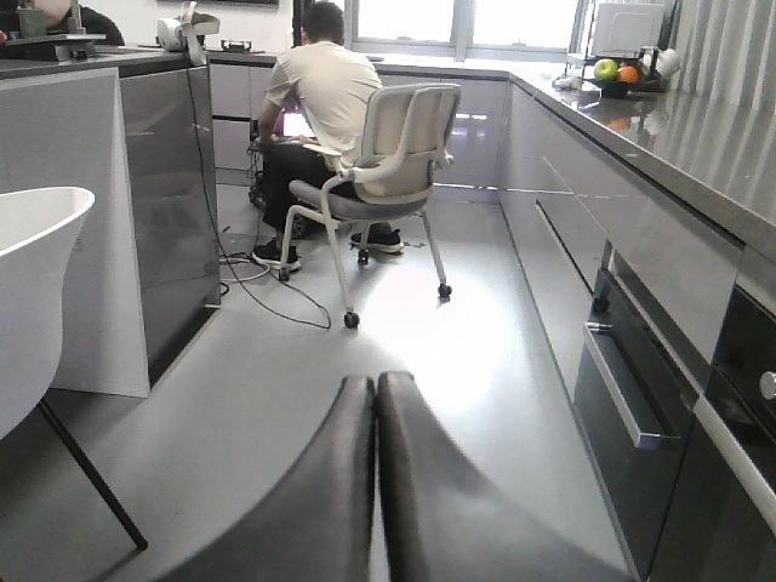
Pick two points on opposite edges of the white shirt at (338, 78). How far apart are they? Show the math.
True span ≈ 33.6 cm
Endpoints: (308, 119), (358, 53)
Apparent span = √((358 − 308)² + (119 − 53)²) = 83 px
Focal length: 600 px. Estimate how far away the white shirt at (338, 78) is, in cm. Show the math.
Depth = focal length × true span / apparent span = 600 × 33.6 / 83 = 242.9 cm
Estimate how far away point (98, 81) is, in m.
1.357
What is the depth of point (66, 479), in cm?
139.0
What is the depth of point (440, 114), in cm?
212.0
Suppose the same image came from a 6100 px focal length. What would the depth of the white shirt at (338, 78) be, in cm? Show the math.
Depth = focal length × true span / apparent span = 6100 × 33.6 / 83 = 2469.4 cm
